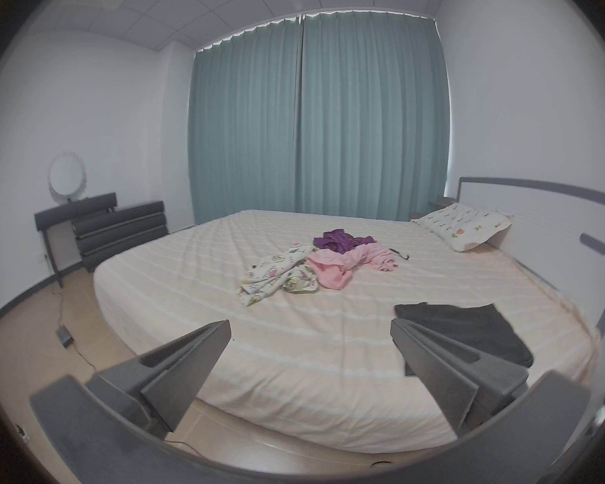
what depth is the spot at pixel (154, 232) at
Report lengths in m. 1.87 m
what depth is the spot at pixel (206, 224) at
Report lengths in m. 1.17 m
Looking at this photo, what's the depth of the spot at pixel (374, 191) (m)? 1.68 m
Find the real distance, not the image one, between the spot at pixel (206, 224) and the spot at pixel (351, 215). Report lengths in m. 1.40 m
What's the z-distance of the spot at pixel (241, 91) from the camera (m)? 1.66 m
